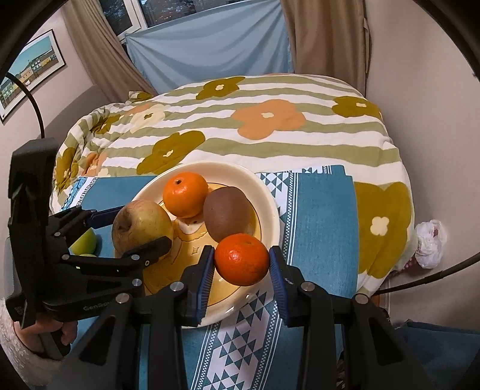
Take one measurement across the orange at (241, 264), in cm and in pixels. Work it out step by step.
Actual size ≈ 3.4 cm
Endpoints: (241, 233), (241, 286)
Size in pixels = 286 - 233 = 53 px
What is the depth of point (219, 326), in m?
0.15
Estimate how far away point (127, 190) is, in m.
0.30
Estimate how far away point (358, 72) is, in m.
0.75
